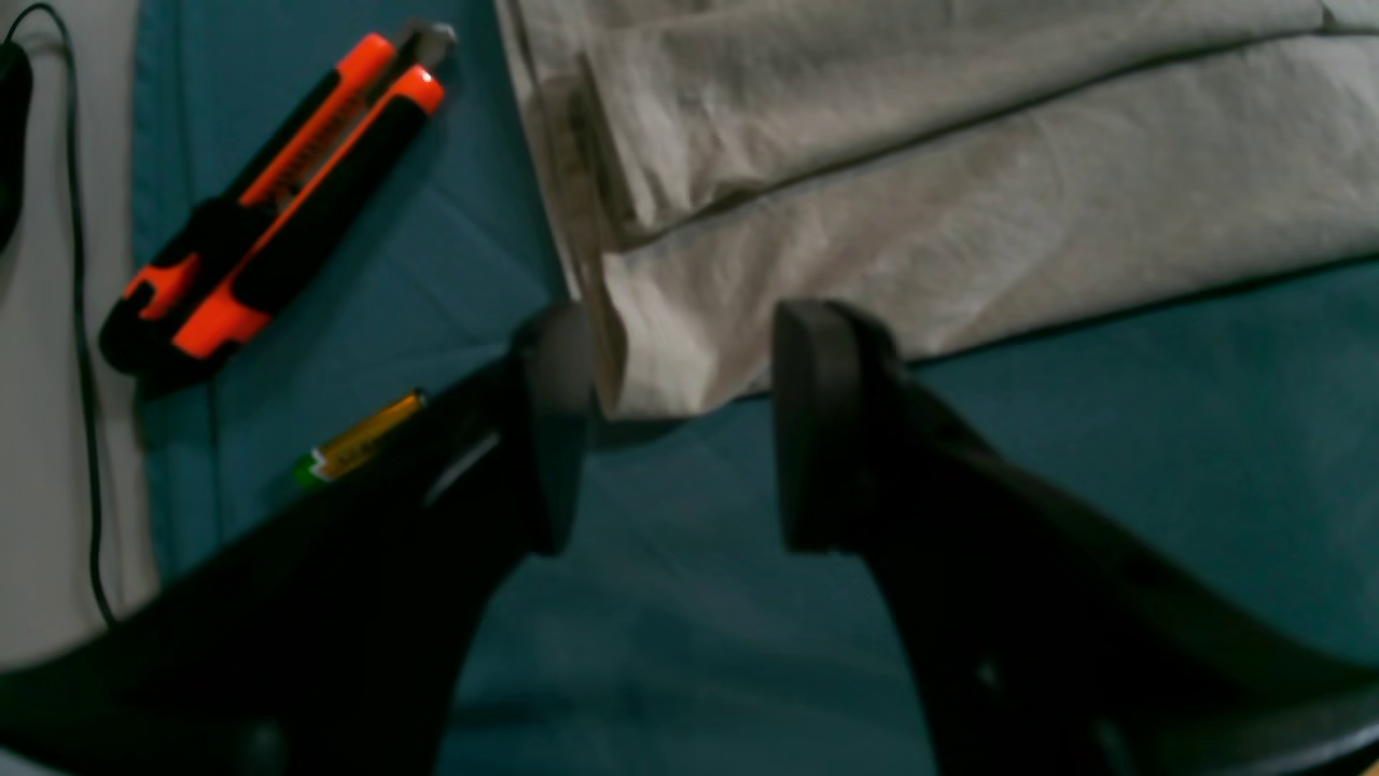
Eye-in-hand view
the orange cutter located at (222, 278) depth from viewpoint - 19 cm
